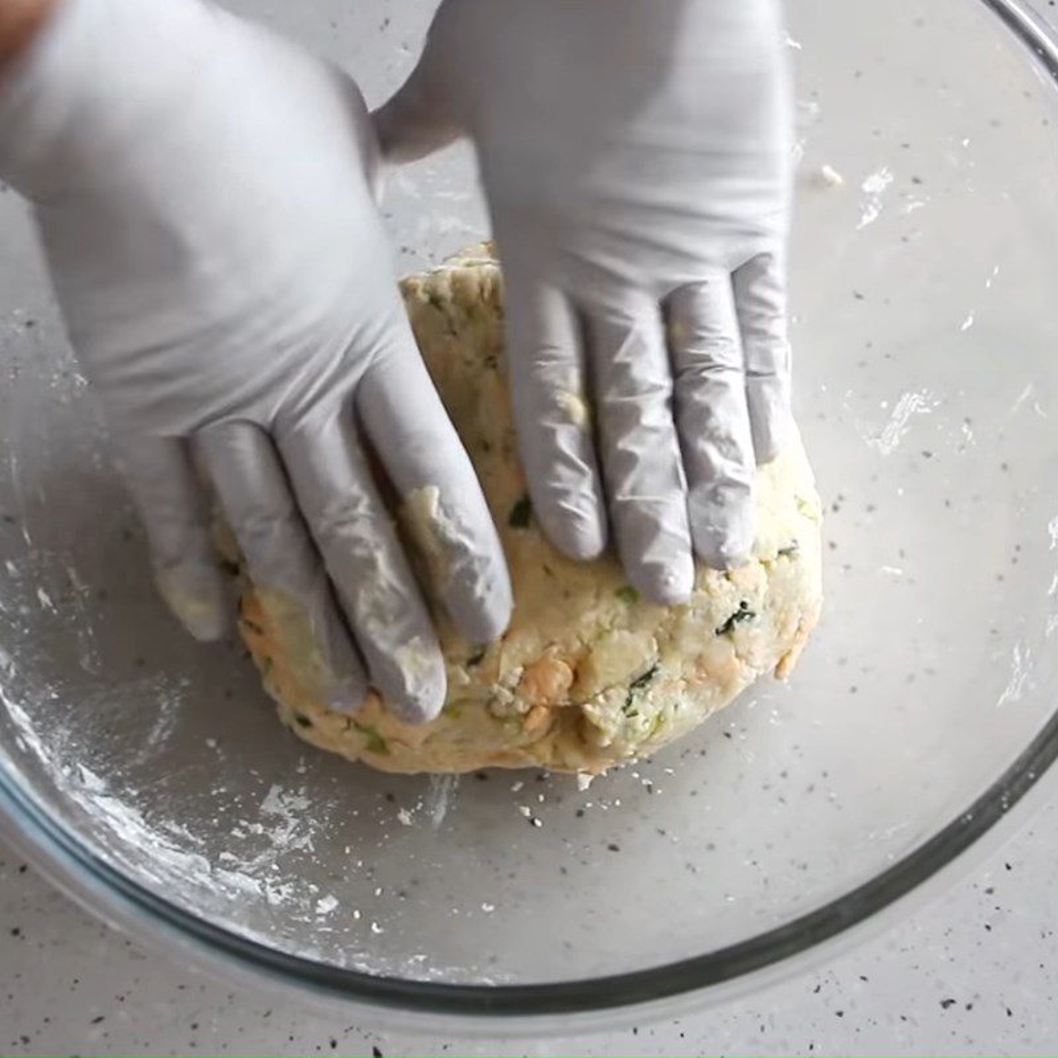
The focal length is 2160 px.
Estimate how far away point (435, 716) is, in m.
0.622
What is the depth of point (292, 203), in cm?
61.4
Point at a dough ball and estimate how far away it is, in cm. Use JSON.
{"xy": [566, 611], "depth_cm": 62.1}
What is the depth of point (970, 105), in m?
0.716
